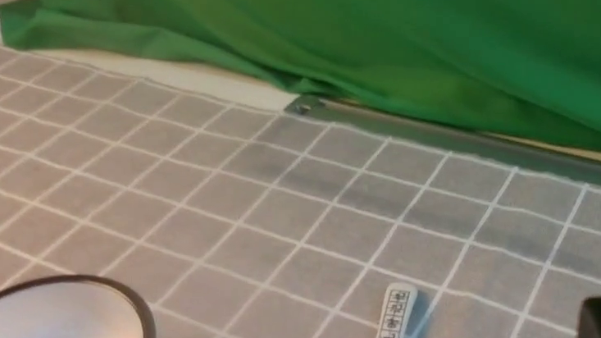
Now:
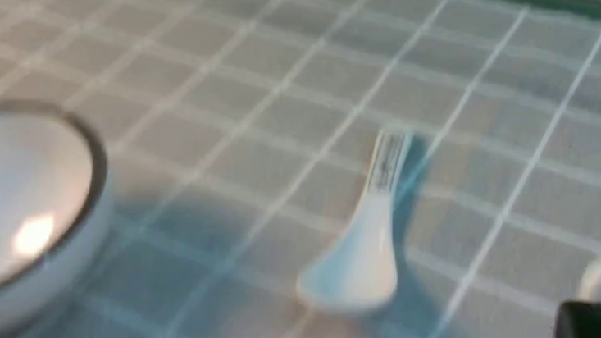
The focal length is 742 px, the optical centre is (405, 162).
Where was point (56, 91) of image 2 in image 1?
[105, 251]
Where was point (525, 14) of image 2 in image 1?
[515, 172]
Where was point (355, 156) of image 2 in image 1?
[366, 312]
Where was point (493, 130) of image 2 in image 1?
[486, 286]
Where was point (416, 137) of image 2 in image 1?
[420, 293]
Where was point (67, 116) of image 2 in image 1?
[120, 290]
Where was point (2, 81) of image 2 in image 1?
[57, 242]
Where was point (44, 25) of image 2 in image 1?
[94, 186]
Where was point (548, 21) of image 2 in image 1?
[536, 180]
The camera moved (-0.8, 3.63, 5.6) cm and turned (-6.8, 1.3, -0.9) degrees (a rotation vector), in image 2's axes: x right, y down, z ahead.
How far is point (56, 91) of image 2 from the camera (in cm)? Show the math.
Match in image 1: (105, 251)
Lens distortion: small
Without the rotation = (105, 251) rotated by (6.8, -1.3, 0.9) degrees = (87, 158)
Parallax in y = 158 - 91 = 67 px
Pixels from centre = 158 - 162 = -4 px
Depth = (focal length * move down - pixels from centre * move ahead) / parallax = (742 * 3.63 - (-4) * 5.6) / 67 = (2693.46 - (-22.4)) / 67 = 2715.86 / 67 = 40.5 cm
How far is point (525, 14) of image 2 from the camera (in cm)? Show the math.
Match in image 1: (515, 172)
Lens distortion: small
Without the rotation = (515, 172) rotated by (6.8, -1.3, 0.9) degrees = (499, 85)
Parallax in y = 85 - 14 = 71 px
Pixels from centre = 85 - 162 = -77 px
Depth = (focal length * move down - pixels from centre * move ahead) / parallax = (742 * 3.63 - (-77) * 5.6) / 71 = (2693.46 - (-431.2)) / 71 = 3124.66 / 71 = 44.0 cm
